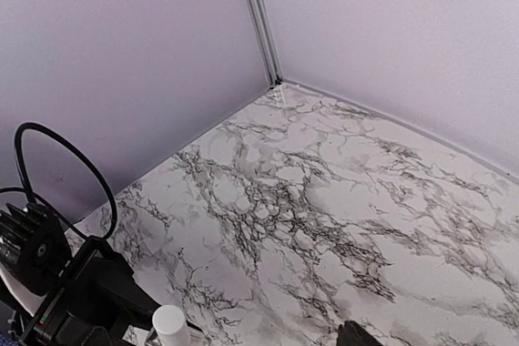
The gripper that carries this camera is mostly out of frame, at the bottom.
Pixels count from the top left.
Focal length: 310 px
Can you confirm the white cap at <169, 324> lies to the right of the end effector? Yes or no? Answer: No.
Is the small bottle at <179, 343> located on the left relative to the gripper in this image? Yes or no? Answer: Yes.
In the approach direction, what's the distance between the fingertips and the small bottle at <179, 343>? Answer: 1.3 inches.
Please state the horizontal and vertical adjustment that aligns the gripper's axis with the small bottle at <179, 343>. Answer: Left by 0.8 inches / down by 1.9 inches.
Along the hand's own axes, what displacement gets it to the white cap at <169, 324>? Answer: Left by 1.0 inches / down by 1.2 inches / forward by 1.3 inches.
